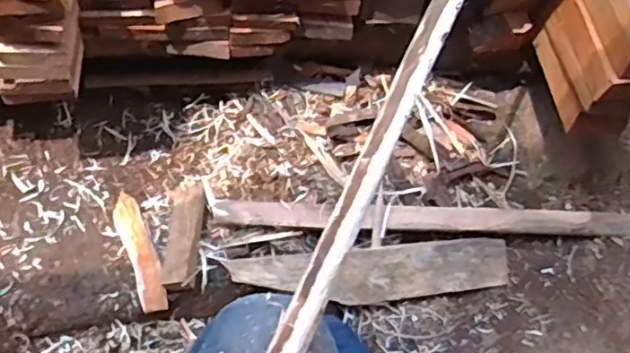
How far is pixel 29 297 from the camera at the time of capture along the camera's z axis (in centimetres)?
114.9

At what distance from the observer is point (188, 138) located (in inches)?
52.58

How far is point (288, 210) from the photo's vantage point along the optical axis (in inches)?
49.77

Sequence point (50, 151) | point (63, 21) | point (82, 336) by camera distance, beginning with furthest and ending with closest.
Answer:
point (50, 151) > point (82, 336) > point (63, 21)

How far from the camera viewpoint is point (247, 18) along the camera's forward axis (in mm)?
1144

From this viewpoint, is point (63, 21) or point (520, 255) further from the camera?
point (520, 255)

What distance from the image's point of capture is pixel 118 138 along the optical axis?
1.30 m

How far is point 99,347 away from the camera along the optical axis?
1167mm

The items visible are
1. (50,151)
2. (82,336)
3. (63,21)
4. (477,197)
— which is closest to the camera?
(63,21)

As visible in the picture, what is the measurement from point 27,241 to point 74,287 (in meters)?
0.14

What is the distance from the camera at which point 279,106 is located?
132.4 cm

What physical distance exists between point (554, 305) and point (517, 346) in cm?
14.3

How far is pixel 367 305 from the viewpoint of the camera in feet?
4.20

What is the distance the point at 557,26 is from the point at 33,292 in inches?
45.88

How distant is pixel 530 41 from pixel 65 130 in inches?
40.50

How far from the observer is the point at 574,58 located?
1180 millimetres

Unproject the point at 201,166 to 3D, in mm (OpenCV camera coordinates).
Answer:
(-248, -23, 1313)

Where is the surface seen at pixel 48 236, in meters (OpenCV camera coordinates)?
(-0.531, 0.119, 1.202)

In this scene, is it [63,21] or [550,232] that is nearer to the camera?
[63,21]

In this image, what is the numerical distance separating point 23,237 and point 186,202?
0.32 meters

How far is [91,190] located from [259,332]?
881mm

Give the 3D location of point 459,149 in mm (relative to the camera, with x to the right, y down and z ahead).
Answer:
(341, -64, 1417)

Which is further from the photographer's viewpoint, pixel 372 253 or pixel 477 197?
pixel 477 197
